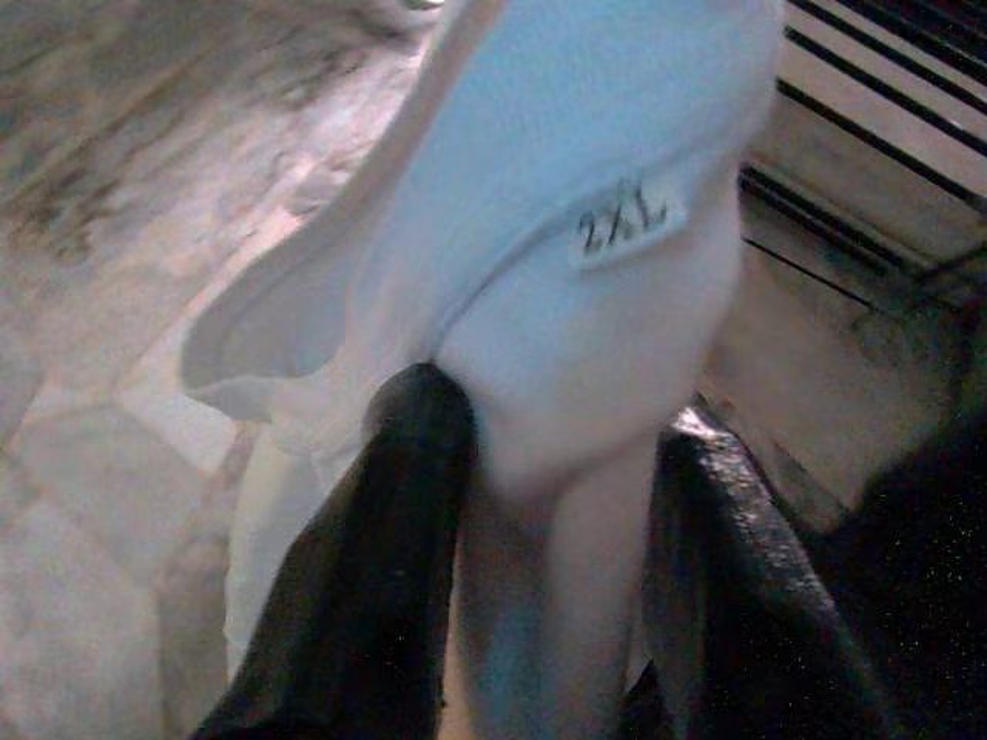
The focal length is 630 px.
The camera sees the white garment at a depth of 0.08 m.
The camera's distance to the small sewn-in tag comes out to 0.07 m.
